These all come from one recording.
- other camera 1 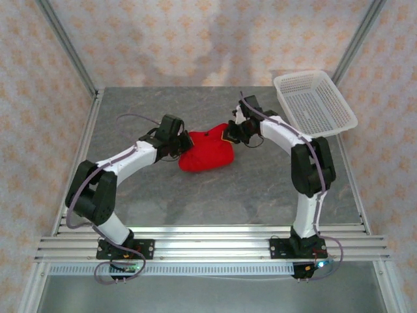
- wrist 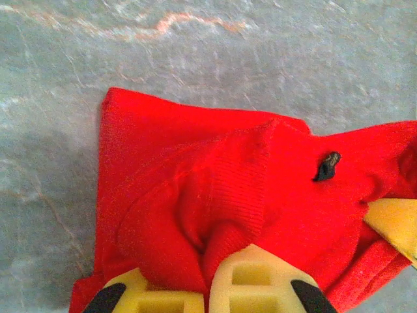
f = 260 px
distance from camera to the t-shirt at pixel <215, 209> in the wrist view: 3 inches.
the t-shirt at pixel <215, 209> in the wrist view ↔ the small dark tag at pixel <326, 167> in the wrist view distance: 3 inches.
